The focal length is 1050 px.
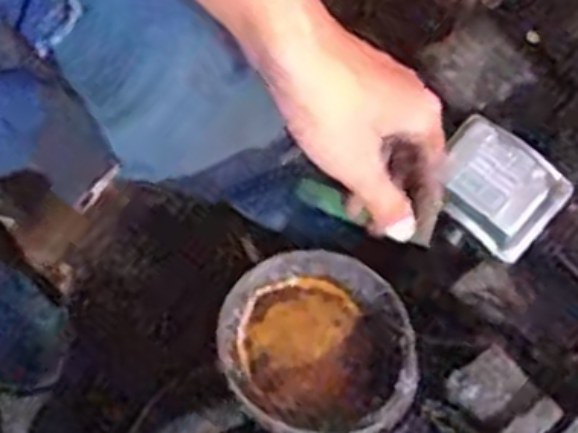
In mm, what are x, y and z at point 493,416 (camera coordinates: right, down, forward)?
(122, 120, 635)

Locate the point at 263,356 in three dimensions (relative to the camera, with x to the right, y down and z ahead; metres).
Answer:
(-0.017, 0.090, 0.681)

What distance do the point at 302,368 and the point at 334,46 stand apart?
0.26 m

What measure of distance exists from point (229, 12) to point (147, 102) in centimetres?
23.3

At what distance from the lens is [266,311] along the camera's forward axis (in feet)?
2.25

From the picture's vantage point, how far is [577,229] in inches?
29.66

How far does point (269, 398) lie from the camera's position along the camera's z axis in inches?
26.58

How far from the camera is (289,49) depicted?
0.47 m

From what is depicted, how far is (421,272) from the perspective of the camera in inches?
28.97

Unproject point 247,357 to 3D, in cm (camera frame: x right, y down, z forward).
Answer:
(-2.7, 9.1, 68.0)

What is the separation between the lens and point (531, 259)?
74.5 centimetres

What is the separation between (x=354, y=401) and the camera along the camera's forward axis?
2.211ft

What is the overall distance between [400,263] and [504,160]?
0.338ft

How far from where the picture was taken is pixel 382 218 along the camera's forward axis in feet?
1.73

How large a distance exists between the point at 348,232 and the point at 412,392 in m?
0.17

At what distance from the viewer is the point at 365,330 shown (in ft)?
2.23
